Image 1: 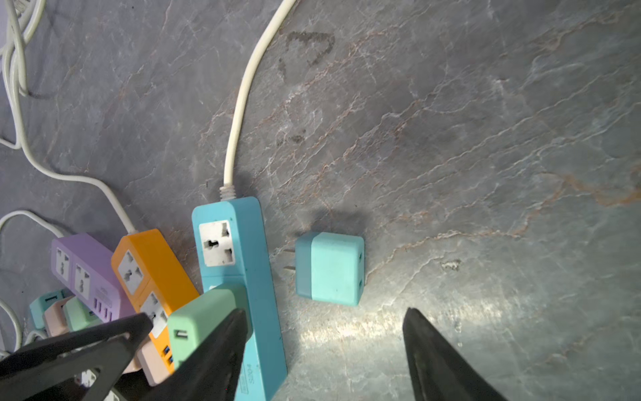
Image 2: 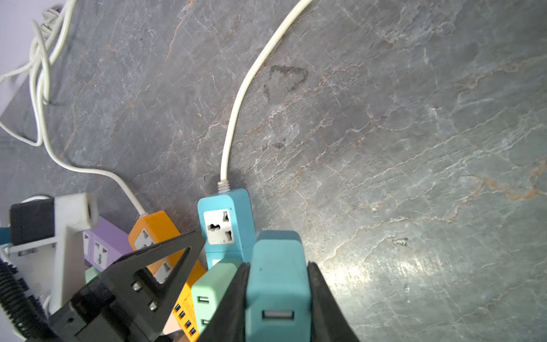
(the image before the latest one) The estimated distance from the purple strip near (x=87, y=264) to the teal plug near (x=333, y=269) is 12 inches.
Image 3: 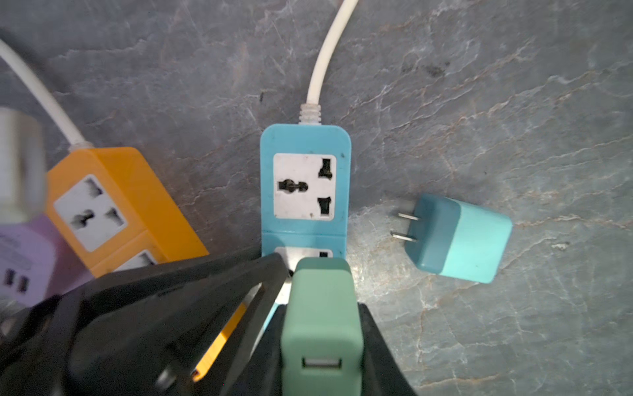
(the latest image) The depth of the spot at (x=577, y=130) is 5 inches.
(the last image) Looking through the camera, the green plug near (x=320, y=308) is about 3 inches away.
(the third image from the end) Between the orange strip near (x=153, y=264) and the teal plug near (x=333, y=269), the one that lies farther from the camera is the orange strip.
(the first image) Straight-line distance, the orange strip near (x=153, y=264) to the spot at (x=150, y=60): 8 inches.
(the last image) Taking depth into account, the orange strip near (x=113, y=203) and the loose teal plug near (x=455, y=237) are 8 inches apart.
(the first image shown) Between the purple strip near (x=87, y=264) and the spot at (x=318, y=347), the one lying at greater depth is the purple strip near (x=87, y=264).
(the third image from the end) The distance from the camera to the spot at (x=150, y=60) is 10 inches.
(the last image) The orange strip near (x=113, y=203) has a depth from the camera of 5 inches.
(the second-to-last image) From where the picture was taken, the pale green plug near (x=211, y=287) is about 6 inches away.
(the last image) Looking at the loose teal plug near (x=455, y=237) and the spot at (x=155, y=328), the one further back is the loose teal plug near (x=455, y=237).
